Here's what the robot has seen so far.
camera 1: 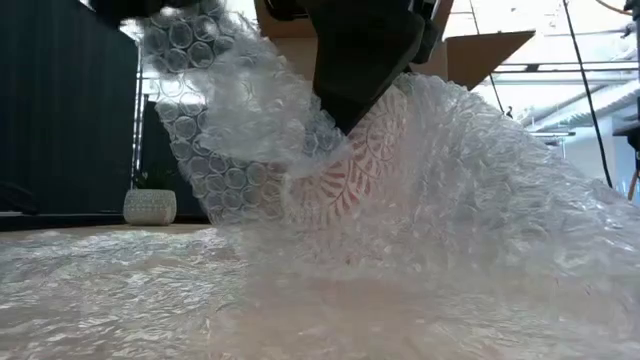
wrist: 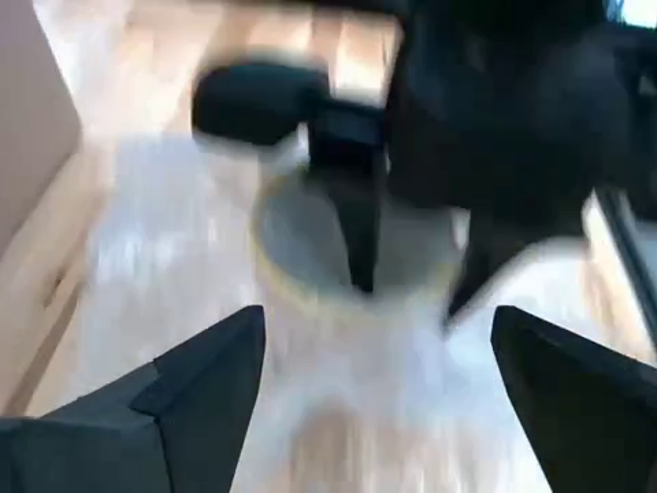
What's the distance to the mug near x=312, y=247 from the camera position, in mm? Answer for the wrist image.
Approximately 306 mm.

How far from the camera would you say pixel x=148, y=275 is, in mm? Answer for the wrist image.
Approximately 282 mm.

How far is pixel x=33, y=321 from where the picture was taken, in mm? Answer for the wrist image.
Approximately 257 mm.

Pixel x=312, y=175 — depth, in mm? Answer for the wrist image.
Approximately 173 mm.

